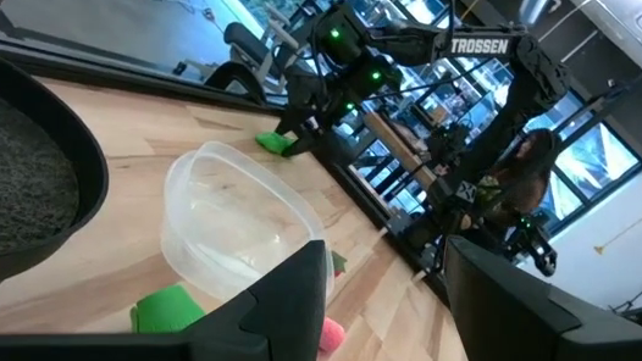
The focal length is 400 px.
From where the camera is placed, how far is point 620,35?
3.67 metres

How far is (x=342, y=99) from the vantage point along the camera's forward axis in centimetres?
59.2

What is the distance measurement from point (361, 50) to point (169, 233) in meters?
0.39

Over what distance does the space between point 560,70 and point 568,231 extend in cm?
431.0

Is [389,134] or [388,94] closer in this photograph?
[388,94]

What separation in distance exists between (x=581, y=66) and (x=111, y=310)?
473.9 cm

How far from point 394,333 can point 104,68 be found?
1.493 ft

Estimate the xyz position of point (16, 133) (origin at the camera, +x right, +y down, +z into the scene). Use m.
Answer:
(-0.139, -0.021, 0.189)

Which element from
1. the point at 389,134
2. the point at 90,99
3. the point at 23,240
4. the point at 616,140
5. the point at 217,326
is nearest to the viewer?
the point at 217,326

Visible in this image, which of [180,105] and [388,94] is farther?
[388,94]

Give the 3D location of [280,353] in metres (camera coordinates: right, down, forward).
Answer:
(-0.006, 0.028, 0.063)

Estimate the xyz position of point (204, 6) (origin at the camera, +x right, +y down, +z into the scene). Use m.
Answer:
(-1.334, -2.004, 4.670)

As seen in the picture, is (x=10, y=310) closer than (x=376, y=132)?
Yes

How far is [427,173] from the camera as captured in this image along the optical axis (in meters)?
1.95

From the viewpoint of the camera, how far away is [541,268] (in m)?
1.85

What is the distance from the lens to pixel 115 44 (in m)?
2.58

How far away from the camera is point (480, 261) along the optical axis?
0.279 ft

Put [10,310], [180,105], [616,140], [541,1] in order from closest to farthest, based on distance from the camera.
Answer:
[10,310] → [180,105] → [541,1] → [616,140]

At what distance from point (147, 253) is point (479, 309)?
284 millimetres

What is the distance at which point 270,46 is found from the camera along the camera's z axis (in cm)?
302.4

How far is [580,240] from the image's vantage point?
410.1 centimetres

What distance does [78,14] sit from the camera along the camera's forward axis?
252.5 cm
